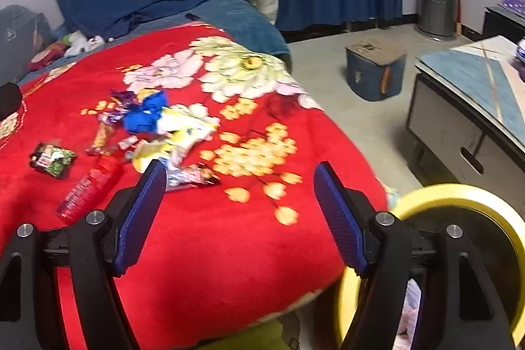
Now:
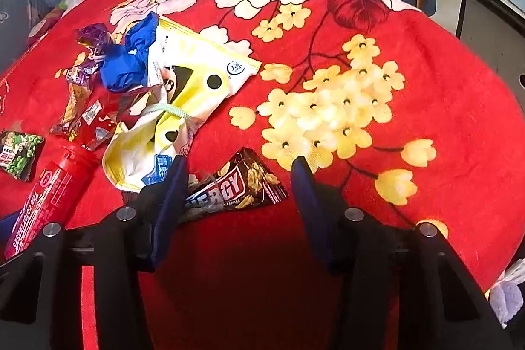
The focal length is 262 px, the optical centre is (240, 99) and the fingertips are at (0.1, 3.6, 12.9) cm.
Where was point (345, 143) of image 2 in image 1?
[257, 170]
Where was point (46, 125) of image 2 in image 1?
[77, 146]
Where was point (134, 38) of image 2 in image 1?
[148, 103]
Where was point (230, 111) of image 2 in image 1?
[201, 151]
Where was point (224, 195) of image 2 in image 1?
[191, 178]
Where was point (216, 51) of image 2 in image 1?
[199, 121]
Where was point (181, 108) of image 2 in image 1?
[174, 142]
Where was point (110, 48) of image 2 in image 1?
[133, 106]
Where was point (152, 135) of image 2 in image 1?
[158, 150]
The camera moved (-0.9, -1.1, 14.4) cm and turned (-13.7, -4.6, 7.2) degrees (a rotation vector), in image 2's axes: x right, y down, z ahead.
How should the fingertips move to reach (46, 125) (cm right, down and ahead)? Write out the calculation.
In image 1: (77, 146)
Lens distortion: too large to triangulate
Estimated depth ≈ 21.2 cm
Right of the camera ≈ -19.7 cm
Down from the camera ≈ 2.7 cm
Offset = (right, down, depth) − fingertips = (-19.7, 2.7, 21.2) − (0.1, 3.6, 12.9) = (-19.8, -0.9, 8.3) cm
Between the fingers? no
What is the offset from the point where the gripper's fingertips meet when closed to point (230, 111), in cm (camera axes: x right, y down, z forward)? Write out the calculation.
In image 1: (201, 151)
Lens distortion: too large to triangulate
Estimated depth ≈ 15.3 cm
Right of the camera = (x − centre x) × depth / focal length = (230 − 240) × 15.3 / 262 = -0.6 cm
Down from the camera = (y − centre y) × depth / focal length = (111 − 99) × 15.3 / 262 = 0.7 cm
Offset = (right, down, depth) − fingertips = (-0.6, 0.7, 15.3) − (0.1, 3.6, 12.9) = (-0.7, -2.9, 2.4) cm
Between the fingers? no
